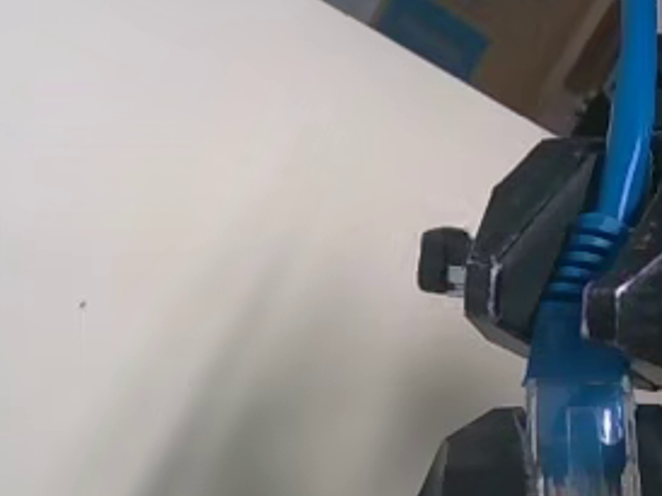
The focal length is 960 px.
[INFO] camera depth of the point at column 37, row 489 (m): 0.220
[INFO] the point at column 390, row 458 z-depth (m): 0.279
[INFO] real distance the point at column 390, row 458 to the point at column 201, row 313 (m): 0.072
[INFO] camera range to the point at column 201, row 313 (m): 0.297
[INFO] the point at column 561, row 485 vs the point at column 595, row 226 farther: point at column 595, row 226
